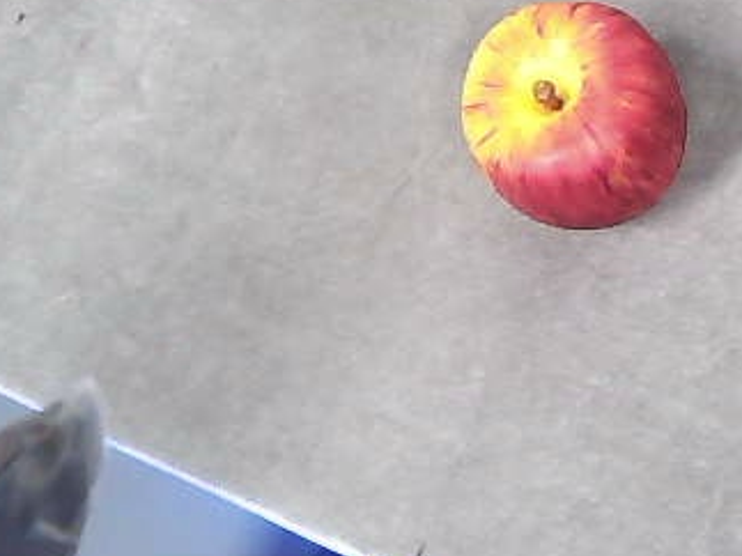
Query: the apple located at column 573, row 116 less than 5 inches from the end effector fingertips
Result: no
